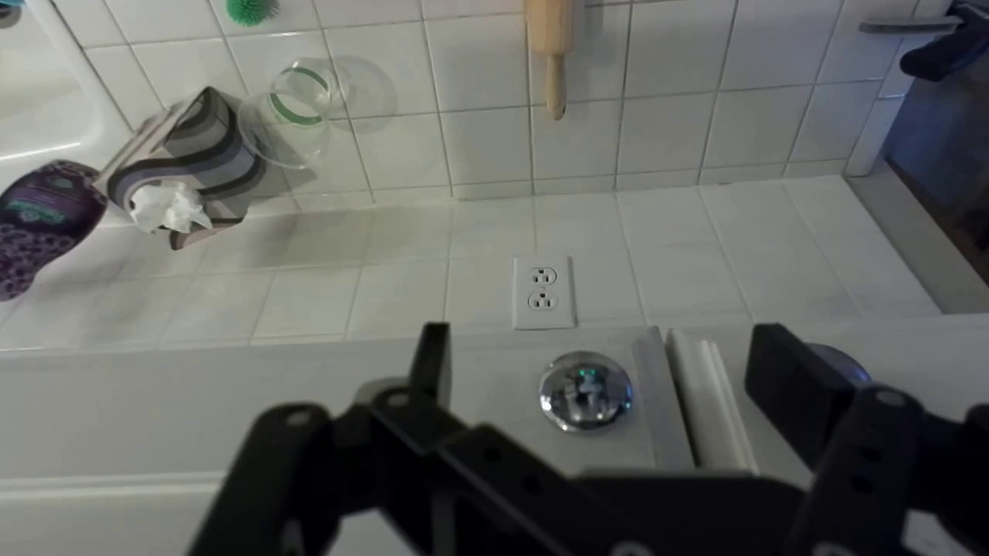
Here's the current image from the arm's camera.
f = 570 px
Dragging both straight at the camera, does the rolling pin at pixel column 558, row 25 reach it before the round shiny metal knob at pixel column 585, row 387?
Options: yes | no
no

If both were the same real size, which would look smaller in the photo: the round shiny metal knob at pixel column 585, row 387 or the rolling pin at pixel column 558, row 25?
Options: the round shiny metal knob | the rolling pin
the rolling pin

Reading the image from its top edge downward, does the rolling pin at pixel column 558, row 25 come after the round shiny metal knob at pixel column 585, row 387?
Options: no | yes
no

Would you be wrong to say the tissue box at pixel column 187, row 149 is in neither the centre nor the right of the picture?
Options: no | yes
no

